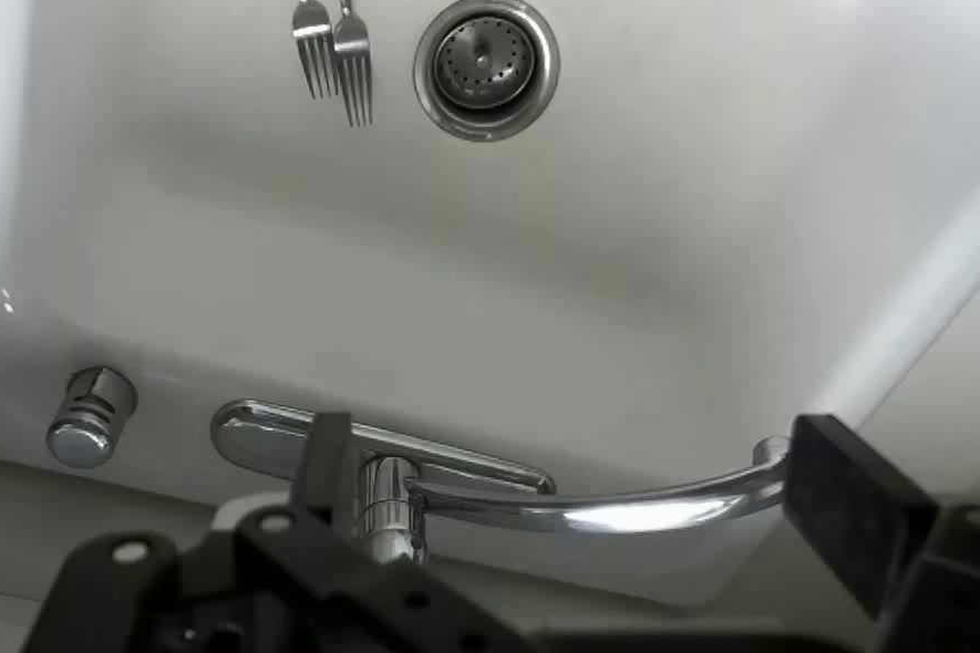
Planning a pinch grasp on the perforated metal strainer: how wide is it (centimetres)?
8.0
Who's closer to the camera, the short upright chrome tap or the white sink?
short upright chrome tap
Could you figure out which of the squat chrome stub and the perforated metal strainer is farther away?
perforated metal strainer
